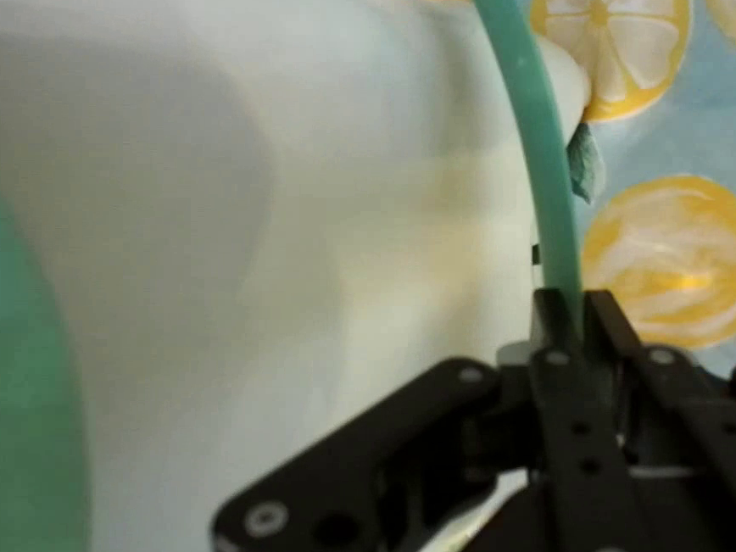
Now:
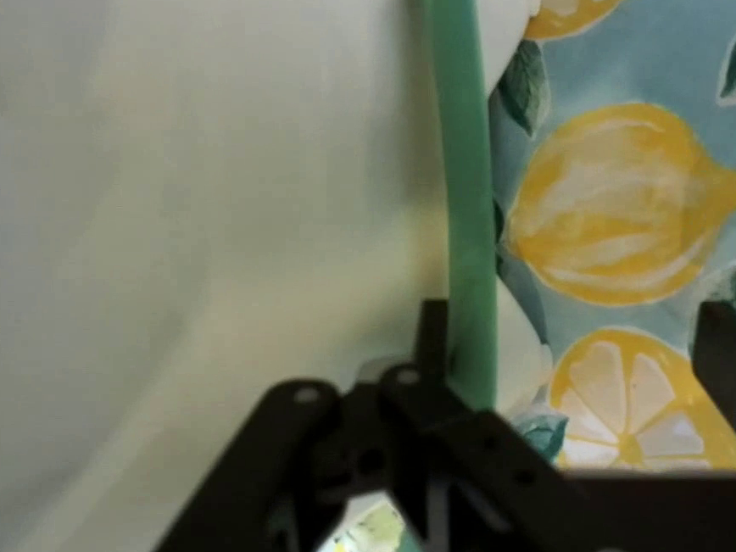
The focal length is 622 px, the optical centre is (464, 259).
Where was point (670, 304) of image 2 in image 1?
[727, 348]
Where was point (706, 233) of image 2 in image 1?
out of view
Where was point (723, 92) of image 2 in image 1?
out of view
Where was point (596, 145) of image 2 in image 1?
[651, 210]
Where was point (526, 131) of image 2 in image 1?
[585, 200]
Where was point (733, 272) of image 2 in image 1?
out of view
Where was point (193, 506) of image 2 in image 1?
on the gripper
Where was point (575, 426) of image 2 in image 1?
hidden
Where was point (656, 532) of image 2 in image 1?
on the gripper
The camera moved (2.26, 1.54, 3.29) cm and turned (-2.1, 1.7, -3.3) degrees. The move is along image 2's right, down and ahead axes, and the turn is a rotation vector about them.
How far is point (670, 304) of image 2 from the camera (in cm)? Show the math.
Match in image 1: (727, 348)
Lens distortion: small
Without the rotation = (727, 348) rotated by (2.1, -1.7, 3.3) degrees = (699, 338)
Disparity in y = 338 - 304 = 34 px
Pixels from centre = 338 - 259 = 79 px
Depth = (focal length × move down - pixels from centre × move ahead) / disparity = (622 × 1.54 - 79 × 3.29) / 34 = (957.88 - 259.91) / 34 = 697.97 / 34 = 20.5 cm
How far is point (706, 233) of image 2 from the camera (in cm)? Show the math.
Match in image 1: out of view, so can't triangulate
Depth by eye ≈ 19.7 cm
